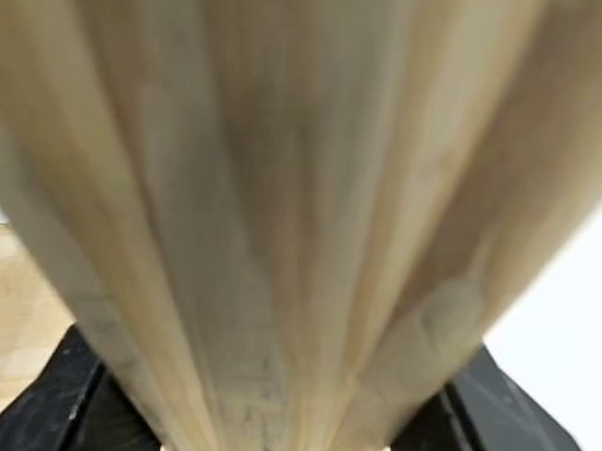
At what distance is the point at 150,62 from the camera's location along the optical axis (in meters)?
0.109

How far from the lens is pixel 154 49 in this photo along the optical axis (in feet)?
0.354

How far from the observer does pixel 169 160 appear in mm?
112

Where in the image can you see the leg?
(255, 157)

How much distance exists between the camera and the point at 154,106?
11.1 cm

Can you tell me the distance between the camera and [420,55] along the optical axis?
4.43 inches

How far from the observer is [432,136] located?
11.9cm

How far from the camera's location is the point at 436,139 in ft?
0.392
